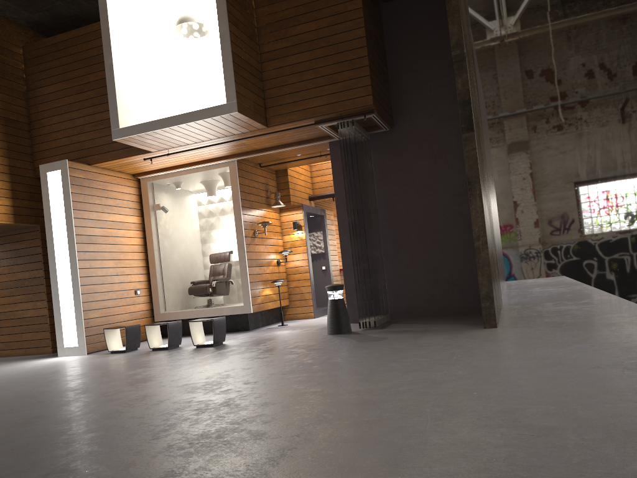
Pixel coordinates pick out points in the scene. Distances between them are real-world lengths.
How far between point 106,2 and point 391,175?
192 inches

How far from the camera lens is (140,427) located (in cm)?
345

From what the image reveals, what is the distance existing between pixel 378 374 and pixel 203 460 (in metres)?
1.98

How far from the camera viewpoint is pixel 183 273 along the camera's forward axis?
1106 cm

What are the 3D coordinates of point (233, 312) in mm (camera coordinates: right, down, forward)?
(-1494, 812, 9696)

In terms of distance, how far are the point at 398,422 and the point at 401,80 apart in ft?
23.1

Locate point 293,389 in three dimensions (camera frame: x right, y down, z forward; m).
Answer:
(-0.19, 0.92, 4.14)

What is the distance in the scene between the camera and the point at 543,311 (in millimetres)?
7717

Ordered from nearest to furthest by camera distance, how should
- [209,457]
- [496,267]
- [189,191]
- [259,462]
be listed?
[259,462]
[209,457]
[496,267]
[189,191]

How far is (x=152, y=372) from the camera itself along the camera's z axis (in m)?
5.86

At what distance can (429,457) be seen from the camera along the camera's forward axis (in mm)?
2359

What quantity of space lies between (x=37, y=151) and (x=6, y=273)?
87.9 inches

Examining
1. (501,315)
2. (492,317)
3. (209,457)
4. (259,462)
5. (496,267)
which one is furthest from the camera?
(496,267)

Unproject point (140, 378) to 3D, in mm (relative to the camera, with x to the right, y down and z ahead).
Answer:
(-1774, 1120, 5505)

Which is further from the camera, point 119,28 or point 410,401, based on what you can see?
point 119,28

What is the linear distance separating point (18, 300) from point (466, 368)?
8.42 m

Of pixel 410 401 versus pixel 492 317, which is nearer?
pixel 410 401

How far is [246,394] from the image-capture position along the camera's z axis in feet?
13.6

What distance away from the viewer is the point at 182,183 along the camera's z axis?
34.9ft

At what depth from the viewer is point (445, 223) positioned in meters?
8.59

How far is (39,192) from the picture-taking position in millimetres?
9570

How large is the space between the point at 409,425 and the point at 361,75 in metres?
5.82

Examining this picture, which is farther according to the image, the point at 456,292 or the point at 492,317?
the point at 456,292
